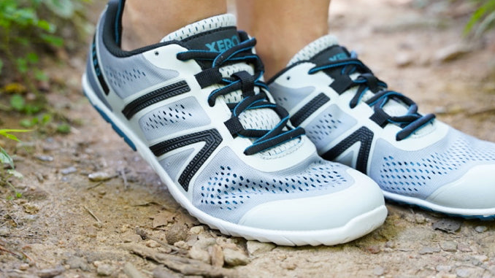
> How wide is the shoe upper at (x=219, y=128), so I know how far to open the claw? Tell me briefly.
About 4.1 inches.
